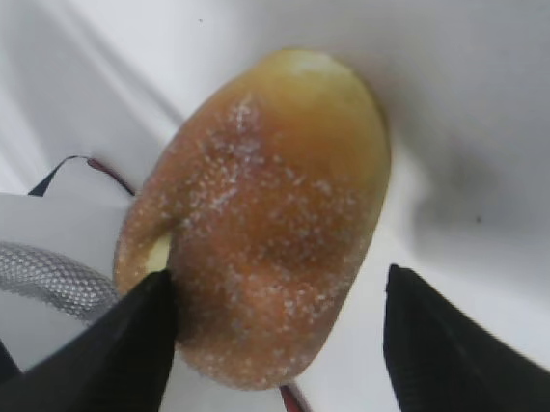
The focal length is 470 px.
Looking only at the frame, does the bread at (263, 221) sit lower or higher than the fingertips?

In the frame, the bread at (263, 221) appears higher than the fingertips.

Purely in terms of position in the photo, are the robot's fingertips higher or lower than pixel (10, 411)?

The robot's fingertips are higher in the photo.

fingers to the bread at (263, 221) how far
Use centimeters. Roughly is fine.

It measures 3 centimeters.

